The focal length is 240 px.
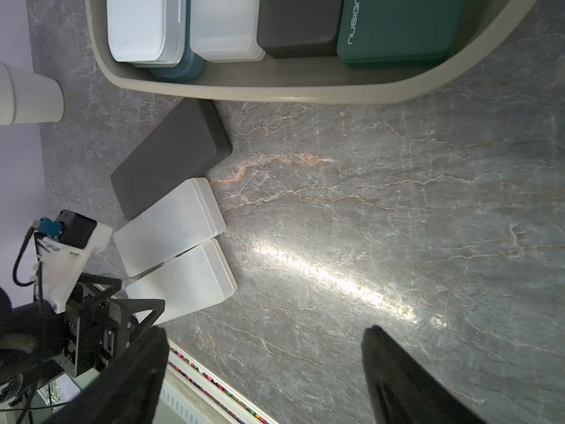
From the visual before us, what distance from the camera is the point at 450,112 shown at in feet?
0.578

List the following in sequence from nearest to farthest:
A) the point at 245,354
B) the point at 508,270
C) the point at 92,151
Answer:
1. the point at 508,270
2. the point at 245,354
3. the point at 92,151

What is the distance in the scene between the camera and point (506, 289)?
18.4 cm

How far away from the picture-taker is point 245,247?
0.883ft

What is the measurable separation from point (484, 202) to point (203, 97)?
217 millimetres

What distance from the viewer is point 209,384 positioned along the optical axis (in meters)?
0.344

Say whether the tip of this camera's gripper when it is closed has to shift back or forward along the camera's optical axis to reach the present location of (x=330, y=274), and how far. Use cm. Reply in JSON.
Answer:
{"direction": "forward", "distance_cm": 13.8}

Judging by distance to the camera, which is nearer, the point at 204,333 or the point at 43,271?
the point at 43,271

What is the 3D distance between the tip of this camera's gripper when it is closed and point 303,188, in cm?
15.3

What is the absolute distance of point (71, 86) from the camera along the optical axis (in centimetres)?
35.1

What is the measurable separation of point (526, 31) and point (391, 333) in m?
0.218

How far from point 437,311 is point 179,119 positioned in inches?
11.26

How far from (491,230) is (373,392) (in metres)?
0.151

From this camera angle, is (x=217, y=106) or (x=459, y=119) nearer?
(x=459, y=119)

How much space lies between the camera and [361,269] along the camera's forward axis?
0.725 feet

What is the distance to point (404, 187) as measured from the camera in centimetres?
19.6

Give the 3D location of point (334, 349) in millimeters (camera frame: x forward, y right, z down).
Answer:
(247, 51, 129)

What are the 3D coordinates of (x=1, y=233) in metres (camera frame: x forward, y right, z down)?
(0.453, -0.603, 0.043)

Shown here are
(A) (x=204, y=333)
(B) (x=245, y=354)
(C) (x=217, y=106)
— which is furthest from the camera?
(A) (x=204, y=333)

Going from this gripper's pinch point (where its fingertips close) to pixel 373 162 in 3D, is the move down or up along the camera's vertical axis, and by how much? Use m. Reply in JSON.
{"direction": "up", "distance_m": 0.087}

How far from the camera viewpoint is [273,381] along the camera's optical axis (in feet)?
0.948

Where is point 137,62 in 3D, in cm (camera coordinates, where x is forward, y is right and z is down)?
(21.2, -14.0, -13.4)

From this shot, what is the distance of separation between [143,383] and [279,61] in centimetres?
23.2

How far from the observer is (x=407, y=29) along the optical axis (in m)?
0.150

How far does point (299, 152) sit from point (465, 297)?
0.550 feet

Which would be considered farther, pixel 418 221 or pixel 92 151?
pixel 92 151

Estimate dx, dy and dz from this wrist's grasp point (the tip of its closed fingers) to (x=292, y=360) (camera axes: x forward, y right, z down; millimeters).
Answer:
(176, 18, 106)
